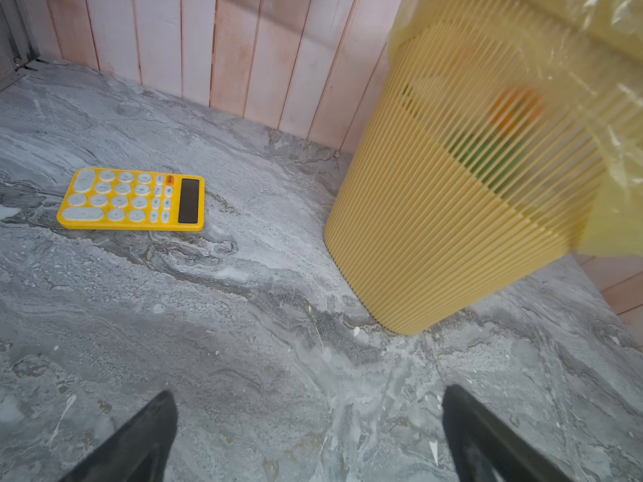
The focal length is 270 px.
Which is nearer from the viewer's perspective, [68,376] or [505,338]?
[68,376]

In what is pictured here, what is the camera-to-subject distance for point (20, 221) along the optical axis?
0.254 m

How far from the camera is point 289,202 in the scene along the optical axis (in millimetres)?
411

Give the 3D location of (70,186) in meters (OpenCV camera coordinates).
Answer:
(-0.275, -0.055, 0.286)

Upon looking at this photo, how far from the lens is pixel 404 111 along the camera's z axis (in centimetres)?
23.5

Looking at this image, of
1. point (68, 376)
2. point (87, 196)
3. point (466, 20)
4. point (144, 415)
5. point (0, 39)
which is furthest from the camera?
point (0, 39)

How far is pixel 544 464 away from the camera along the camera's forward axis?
0.208ft

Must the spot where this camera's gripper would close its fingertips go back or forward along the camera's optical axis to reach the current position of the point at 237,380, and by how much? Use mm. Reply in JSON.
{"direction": "forward", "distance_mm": 149}

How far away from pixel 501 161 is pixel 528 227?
48mm

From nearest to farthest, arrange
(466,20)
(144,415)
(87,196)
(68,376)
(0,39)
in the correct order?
(144,415) < (466,20) < (68,376) < (87,196) < (0,39)

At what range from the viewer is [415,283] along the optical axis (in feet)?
0.903

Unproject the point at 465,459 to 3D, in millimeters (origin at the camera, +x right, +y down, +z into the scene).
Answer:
(44, 63, 84)

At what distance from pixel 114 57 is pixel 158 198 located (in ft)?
1.073

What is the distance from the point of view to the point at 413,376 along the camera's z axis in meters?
0.312

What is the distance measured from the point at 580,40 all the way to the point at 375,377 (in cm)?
28.6

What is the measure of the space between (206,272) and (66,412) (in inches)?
5.86

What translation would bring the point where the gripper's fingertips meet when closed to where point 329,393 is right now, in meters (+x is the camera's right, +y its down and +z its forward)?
(0.011, 0.090, 0.172)

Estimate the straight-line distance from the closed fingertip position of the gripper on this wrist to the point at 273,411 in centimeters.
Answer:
17.6

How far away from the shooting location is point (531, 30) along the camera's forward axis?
0.490ft

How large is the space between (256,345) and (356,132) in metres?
0.454

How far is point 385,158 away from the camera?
0.857 ft

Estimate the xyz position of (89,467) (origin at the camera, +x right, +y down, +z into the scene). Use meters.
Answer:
(-0.054, 0.049, 0.059)

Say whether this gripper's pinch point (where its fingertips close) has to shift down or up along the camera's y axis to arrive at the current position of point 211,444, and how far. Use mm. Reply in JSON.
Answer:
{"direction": "down", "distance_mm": 100}

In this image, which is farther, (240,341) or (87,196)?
(87,196)

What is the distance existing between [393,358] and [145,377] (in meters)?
0.251

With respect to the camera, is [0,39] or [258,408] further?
[0,39]

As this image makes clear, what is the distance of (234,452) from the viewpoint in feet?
0.694
